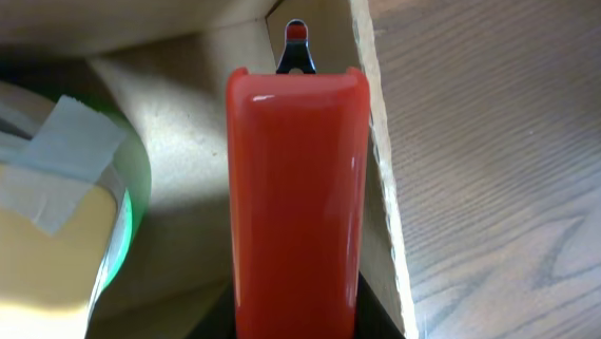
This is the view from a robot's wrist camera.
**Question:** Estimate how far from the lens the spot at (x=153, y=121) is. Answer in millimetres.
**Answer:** 164 mm

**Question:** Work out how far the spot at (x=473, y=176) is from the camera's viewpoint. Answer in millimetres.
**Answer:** 223 mm

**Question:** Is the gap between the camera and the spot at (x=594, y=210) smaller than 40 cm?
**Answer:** yes

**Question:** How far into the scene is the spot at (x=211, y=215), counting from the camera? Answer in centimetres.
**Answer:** 18.3 cm

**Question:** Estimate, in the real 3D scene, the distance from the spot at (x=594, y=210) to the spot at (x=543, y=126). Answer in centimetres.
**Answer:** 8.8 cm

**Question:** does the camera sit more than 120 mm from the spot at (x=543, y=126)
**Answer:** yes

